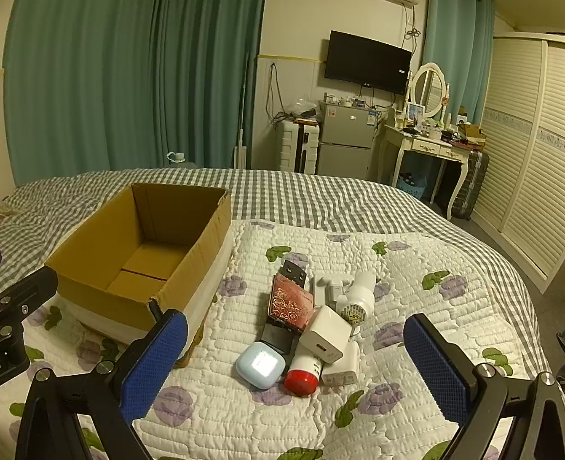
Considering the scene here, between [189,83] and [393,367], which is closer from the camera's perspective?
[393,367]

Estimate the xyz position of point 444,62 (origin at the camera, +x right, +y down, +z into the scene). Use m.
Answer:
(1.486, -1.591, 1.703)

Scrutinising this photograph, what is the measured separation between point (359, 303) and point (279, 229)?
232 mm

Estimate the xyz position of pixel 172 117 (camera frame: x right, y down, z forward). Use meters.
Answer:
(-1.017, -1.031, 2.090)

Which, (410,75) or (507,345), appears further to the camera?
(410,75)

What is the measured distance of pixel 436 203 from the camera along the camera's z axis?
7.690ft

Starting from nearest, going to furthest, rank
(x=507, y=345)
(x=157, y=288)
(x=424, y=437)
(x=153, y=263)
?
(x=424, y=437), (x=507, y=345), (x=157, y=288), (x=153, y=263)

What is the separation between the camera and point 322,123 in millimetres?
1797

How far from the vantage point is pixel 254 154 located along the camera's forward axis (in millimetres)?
2294

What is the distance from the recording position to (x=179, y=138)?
7.217 feet

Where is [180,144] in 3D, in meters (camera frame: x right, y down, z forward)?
(-0.971, -0.806, 2.231)

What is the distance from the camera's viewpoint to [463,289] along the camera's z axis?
0.293m

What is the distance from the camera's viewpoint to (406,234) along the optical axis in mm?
494

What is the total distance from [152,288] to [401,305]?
0.358 m

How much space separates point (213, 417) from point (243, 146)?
7.536 ft

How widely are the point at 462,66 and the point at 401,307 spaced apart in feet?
8.837

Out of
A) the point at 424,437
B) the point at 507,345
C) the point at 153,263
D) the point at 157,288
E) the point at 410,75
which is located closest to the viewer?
the point at 424,437

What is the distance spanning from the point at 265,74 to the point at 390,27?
123.5 cm

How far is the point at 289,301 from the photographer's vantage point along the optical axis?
1.071ft

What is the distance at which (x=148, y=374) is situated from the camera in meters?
0.068

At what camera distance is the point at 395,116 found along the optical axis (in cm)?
188.9

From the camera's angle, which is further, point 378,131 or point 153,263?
point 378,131

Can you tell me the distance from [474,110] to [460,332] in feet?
9.156
